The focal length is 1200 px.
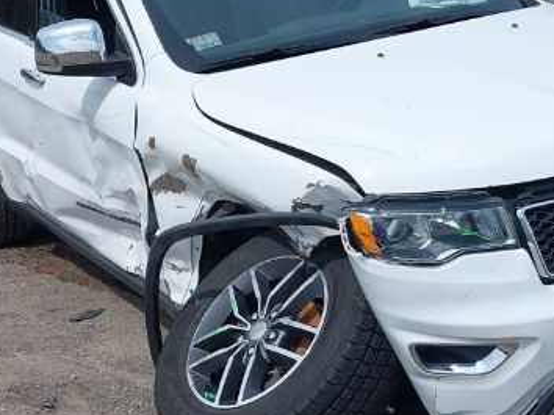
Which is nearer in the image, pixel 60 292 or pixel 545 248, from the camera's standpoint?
pixel 545 248

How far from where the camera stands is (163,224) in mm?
4289

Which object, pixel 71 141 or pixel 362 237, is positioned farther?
pixel 71 141

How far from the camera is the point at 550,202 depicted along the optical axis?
3339 mm

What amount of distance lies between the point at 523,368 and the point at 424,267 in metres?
0.39

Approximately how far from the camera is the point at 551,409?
331 centimetres

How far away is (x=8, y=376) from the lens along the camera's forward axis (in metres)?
5.01

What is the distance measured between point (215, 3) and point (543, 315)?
6.37ft

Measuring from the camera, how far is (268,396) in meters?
3.60

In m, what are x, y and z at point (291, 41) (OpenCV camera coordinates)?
(0.05, -0.60, 4.37)

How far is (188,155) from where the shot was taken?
398 centimetres

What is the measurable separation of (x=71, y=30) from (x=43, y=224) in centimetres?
166

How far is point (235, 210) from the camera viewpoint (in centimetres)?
394

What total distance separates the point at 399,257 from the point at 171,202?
1.18 meters

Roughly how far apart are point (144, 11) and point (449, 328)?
74.1 inches

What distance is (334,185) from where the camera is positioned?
11.2 ft

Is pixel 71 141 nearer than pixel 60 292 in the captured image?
Yes

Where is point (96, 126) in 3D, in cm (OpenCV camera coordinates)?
(-69, -31, 464)

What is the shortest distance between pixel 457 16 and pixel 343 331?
175 centimetres

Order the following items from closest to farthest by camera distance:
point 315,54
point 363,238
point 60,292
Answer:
1. point 363,238
2. point 315,54
3. point 60,292

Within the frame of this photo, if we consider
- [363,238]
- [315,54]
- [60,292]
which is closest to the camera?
[363,238]

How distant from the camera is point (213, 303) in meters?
3.94

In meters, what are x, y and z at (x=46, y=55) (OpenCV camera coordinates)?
(-0.84, -0.55, 4.40)
